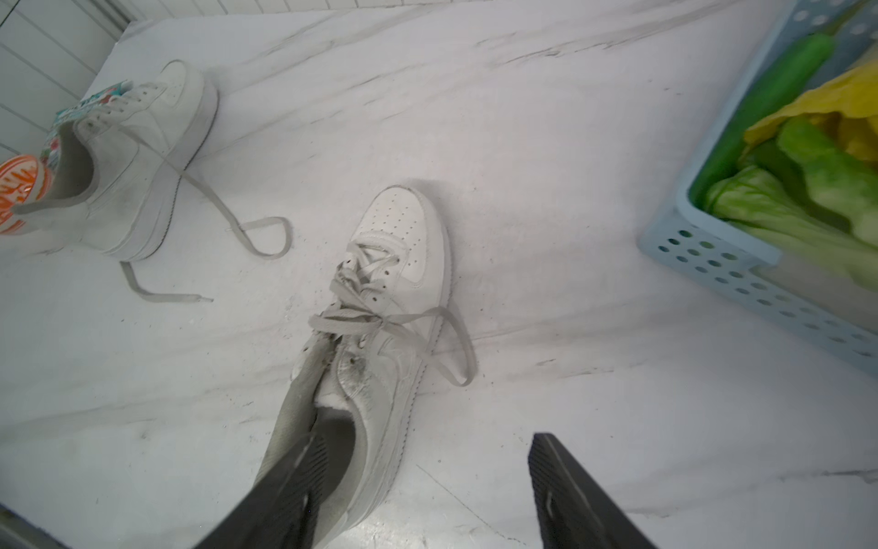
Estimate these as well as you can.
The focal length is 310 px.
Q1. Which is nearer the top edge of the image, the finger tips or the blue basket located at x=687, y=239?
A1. The blue basket located at x=687, y=239.

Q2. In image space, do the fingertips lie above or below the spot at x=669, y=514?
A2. Above.

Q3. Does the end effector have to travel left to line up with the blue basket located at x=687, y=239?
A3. No.

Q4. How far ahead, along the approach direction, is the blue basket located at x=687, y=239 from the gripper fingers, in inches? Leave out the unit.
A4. 6.2

